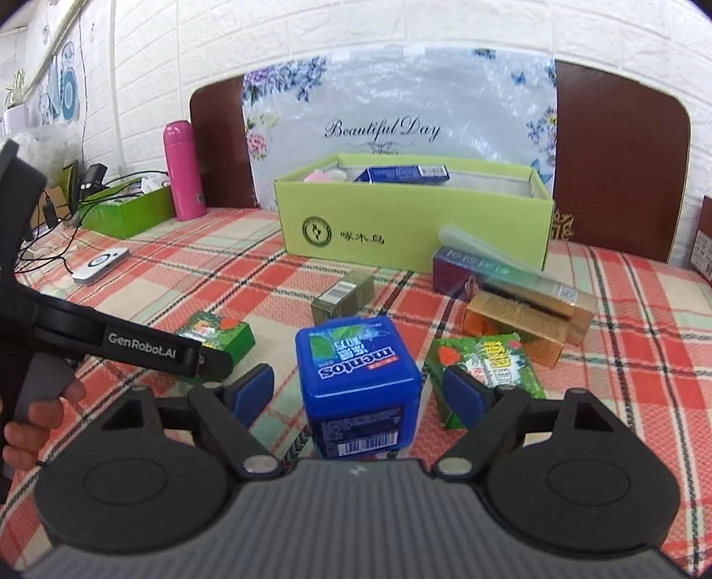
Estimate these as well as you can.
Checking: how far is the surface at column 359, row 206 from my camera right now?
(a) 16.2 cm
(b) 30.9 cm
(b) 30.9 cm
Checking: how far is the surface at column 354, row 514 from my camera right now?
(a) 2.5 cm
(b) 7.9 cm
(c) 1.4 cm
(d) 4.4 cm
(d) 4.4 cm
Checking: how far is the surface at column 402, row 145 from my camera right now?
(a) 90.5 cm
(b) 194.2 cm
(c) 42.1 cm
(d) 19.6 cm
(c) 42.1 cm
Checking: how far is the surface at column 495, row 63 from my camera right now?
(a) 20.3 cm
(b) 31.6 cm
(b) 31.6 cm
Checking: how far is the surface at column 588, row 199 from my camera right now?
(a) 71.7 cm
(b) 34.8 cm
(b) 34.8 cm
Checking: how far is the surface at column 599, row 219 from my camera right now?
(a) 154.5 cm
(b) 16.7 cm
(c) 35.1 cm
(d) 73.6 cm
(c) 35.1 cm
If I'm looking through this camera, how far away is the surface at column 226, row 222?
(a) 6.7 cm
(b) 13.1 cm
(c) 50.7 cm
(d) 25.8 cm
(c) 50.7 cm
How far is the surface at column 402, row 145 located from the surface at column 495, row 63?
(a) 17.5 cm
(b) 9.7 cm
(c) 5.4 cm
(a) 17.5 cm
